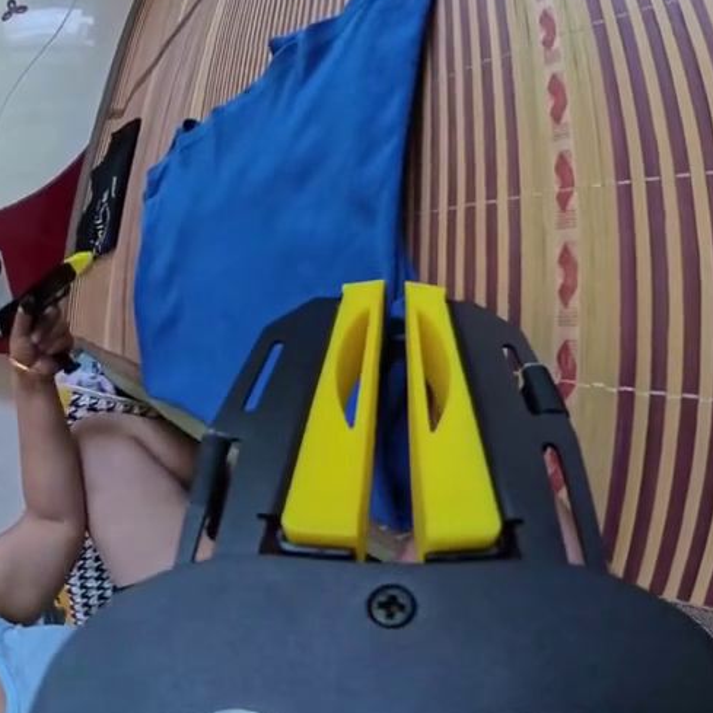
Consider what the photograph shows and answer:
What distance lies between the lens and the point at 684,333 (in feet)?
0.481

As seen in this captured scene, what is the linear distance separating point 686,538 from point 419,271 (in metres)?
0.223

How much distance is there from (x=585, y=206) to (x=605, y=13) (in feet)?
0.389

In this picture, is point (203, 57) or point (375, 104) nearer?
point (375, 104)

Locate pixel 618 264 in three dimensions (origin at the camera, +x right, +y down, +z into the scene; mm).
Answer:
(127, -41, 169)

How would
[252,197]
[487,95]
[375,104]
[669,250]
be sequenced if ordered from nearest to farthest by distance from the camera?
[669,250]
[487,95]
[375,104]
[252,197]

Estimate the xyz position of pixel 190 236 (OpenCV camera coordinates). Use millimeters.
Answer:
(-243, -165, 547)

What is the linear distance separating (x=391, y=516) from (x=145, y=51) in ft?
5.644

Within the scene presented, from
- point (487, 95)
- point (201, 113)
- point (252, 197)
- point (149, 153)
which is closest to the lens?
point (487, 95)

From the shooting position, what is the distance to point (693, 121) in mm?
128

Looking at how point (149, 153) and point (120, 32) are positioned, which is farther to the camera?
point (120, 32)

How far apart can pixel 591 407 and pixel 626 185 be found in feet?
0.369

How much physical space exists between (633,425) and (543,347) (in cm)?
6.3

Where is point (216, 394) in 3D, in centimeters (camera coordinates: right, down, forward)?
(-17.3, 5.0, 49.4)

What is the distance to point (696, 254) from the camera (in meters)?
0.139

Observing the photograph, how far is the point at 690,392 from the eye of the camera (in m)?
0.146

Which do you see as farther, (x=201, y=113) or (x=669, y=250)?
(x=201, y=113)

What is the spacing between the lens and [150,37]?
1.102m

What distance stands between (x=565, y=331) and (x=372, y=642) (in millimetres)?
188

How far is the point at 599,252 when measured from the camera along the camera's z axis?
0.176m

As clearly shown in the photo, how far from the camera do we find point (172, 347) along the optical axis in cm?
61.1

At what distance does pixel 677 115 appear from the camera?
0.133m

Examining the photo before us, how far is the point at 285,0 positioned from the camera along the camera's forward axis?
15.63 inches
